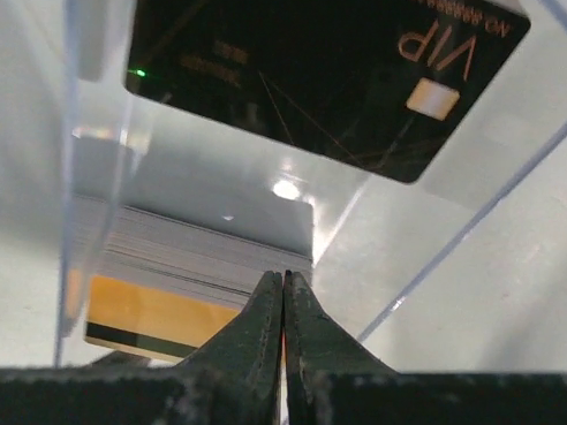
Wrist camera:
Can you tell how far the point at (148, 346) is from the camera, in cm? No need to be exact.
21 centimetres

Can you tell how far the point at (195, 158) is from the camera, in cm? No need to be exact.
19 centimetres

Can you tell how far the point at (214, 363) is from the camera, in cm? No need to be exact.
8 centimetres

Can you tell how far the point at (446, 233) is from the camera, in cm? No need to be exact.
21 centimetres

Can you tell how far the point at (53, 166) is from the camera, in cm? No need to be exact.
19 centimetres

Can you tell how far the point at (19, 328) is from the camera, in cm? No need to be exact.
29 centimetres

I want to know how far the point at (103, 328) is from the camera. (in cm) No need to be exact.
21 centimetres

